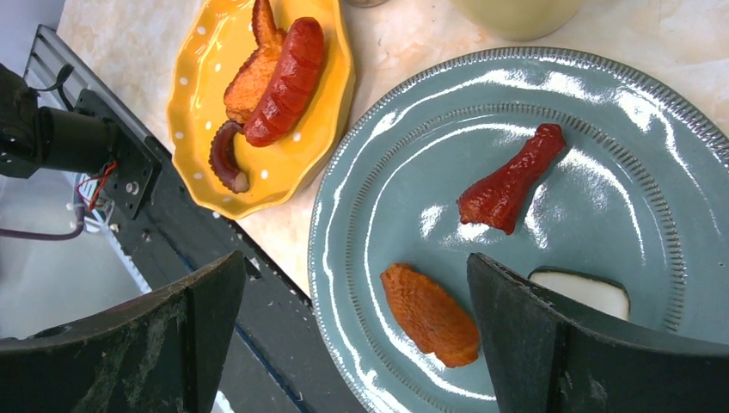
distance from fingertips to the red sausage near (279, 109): 5.7 inches.
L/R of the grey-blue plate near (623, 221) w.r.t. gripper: Right.
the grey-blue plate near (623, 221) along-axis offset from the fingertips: 0.9 inches.
